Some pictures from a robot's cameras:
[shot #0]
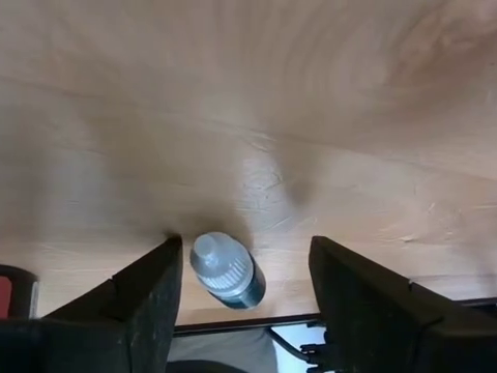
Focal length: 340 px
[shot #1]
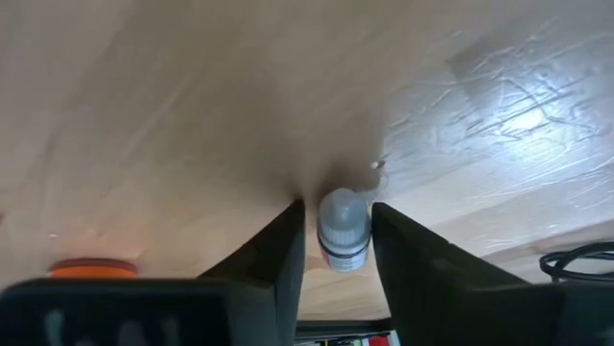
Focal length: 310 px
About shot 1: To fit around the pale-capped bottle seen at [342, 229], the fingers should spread 17 millimeters.
